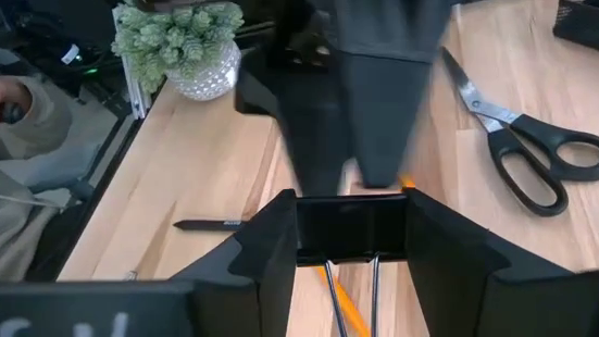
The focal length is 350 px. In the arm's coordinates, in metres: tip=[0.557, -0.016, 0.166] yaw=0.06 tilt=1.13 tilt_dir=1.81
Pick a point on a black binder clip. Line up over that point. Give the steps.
Black binder clip: at (350, 225)
Going straight down, the gripper lands at: (350, 201)
Error right in the picture ≈ 0.000 m
Error up in the picture ≈ -0.010 m
Picture right, in the arm's axes = (cos(yaw), sin(yaw)) = (cos(0.06), sin(0.06)) = (0.998, 0.060)
Picture up, in the arm's axes = (-sin(yaw), cos(yaw)) = (-0.060, 0.998)
Move = error right × picture right + error up × picture up = 0.000 × (0.998, 0.060) + (-0.010) × (-0.060, 0.998) = (0.001, -0.010) m
New position = tip + move = (0.557, -0.016) + (0.001, -0.010) = (0.558, -0.026) m
Length of the move = √(0.001² + (-0.010)²) = 0.010 m
Lined up already (within 0.02 m)? 0.010 < 0.02, so yes
